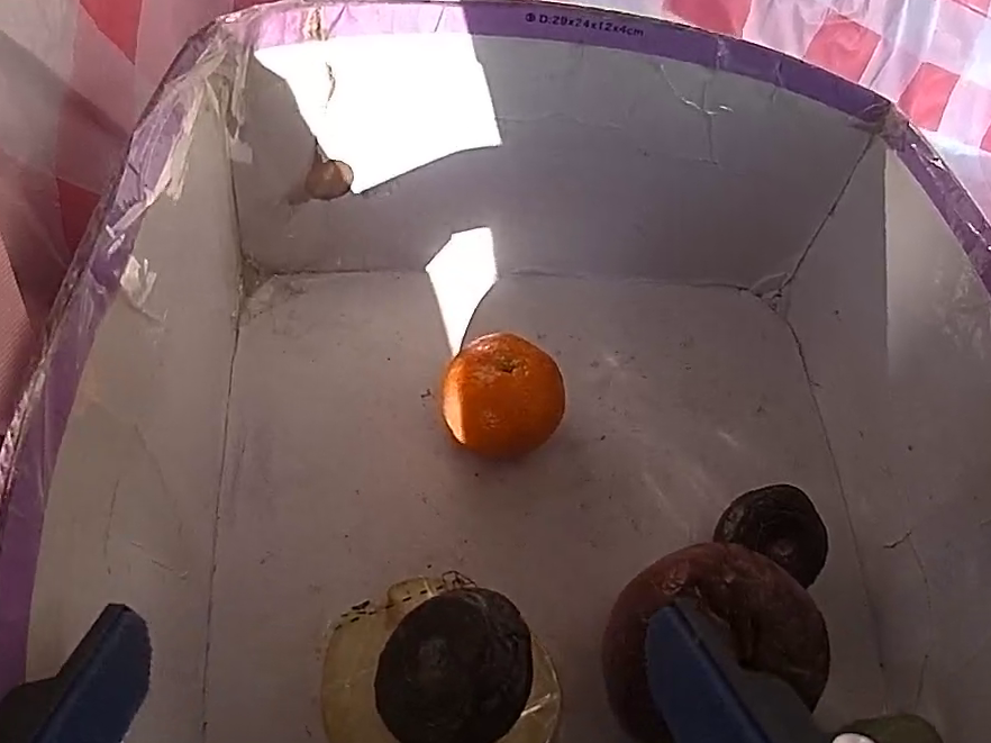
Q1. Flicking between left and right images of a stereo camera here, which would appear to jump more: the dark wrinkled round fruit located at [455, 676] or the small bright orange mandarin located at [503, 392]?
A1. The dark wrinkled round fruit.

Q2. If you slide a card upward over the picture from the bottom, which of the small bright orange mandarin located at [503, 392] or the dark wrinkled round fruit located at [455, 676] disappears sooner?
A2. The dark wrinkled round fruit.

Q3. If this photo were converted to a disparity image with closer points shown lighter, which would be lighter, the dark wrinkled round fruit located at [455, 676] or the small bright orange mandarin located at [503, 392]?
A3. The dark wrinkled round fruit.

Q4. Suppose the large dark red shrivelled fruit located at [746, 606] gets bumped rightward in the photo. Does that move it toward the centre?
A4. No.

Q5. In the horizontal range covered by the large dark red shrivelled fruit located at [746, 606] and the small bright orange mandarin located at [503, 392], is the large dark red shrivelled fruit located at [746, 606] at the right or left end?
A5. Right.

